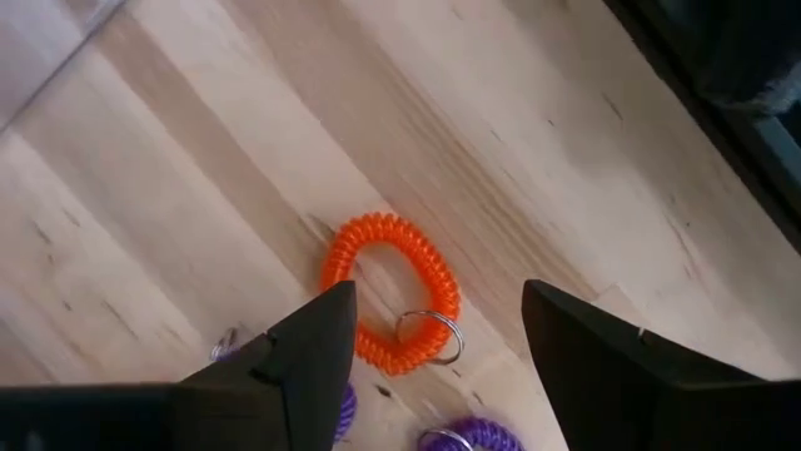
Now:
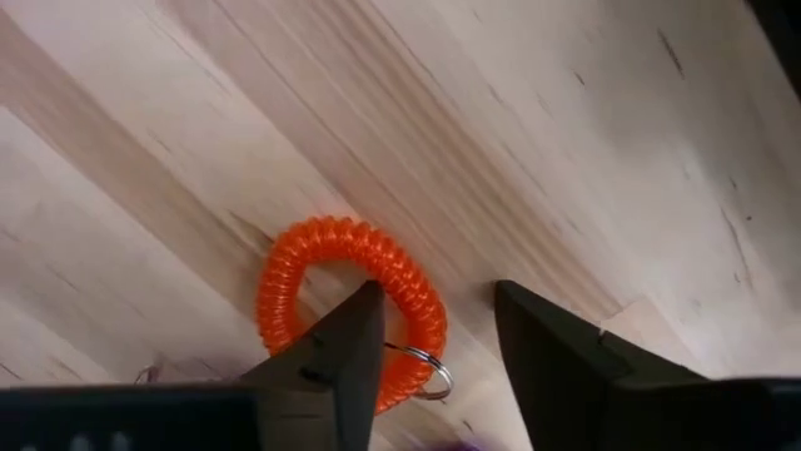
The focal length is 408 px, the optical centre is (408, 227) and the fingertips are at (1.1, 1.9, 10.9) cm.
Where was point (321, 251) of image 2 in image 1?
[369, 240]
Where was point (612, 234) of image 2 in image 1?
[586, 235]
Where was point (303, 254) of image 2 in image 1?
[356, 243]
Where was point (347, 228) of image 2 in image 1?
[389, 221]
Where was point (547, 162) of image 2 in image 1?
[534, 181]
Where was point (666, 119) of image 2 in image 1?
[616, 152]
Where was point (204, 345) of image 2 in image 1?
[276, 315]
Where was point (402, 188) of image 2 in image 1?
[430, 197]
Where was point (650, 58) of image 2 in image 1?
[600, 112]
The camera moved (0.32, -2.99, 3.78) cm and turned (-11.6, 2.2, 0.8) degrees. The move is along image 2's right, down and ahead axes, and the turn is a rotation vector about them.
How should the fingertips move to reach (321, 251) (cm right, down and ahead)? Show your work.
Same point in image 1: (369, 240)
Lens distortion: small
With the camera's turn undone = (369, 240) rotated by (11.6, -2.2, -0.8) degrees = (352, 157)
Disparity in y = 157 - 251 = -94 px
Pixels from centre = 157 - 227 = -70 px
Depth = (focal length · move down - pixels from centre · move ahead) / disparity = (408 · (-2.99) - (-70) · 3.78) / (-94) = (-1219.92 - (-264.6)) / (-94) = -955.32 / (-94) = 10.2 cm
Right of the camera = (x - centre x) · depth / focal length = (321 - 408) · 10.2 / 408 = -2.2 cm
Down from the camera = (y - centre y) · depth / focal length = (251 - 227) · 10.2 / 408 = 0.6 cm
From the fingertips = (right, down, depth) - fingertips = (-2.2, 0.6, 10.2) - (1.1, 1.9, 10.9) = (-3.3, -1.3, -0.7) cm
Between the fingers? maybe
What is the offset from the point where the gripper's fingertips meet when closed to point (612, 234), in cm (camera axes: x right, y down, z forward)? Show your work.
Same point in image 1: (586, 235)
Lens distortion: small
With the camera's turn undone = (586, 235) rotated by (11.6, -2.2, -0.8) degrees = (570, 150)
Disparity in y = 150 - 234 = -84 px
Pixels from centre = 150 - 227 = -77 px
Depth = (focal length · move down - pixels from centre · move ahead) / disparity = (408 · (-2.99) - (-77) · 3.78) / (-84) = (-1219.92 - (-291.06)) / (-84) = -928.86 / (-84) = 11.1 cm
Right of the camera = (x - centre x) · depth / focal length = (612 - 408) · 11.1 / 408 = 5.5 cm
Down from the camera = (y - centre y) · depth / focal length = (234 - 227) · 11.1 / 408 = 0.2 cm
From the fingertips = (right, down, depth) - fingertips = (5.5, 0.2, 11.1) - (1.1, 1.9, 10.9) = (4.4, -1.7, 0.2) cm
Between the fingers? maybe
